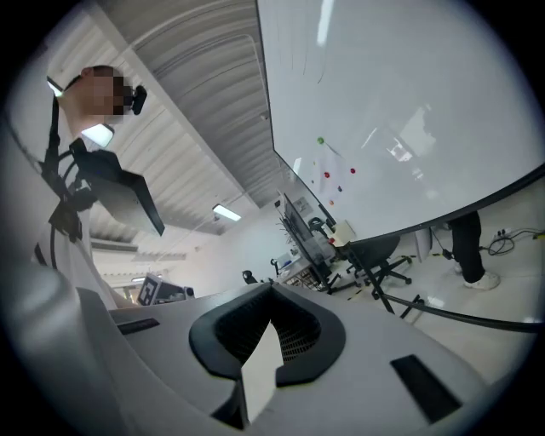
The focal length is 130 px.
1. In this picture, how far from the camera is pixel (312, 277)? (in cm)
273 cm
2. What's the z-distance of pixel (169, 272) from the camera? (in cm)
408 cm
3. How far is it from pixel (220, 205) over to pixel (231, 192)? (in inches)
27 in
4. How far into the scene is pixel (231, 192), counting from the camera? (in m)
3.20 m
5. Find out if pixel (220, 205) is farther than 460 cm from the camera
no
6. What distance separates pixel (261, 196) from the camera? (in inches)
169 in
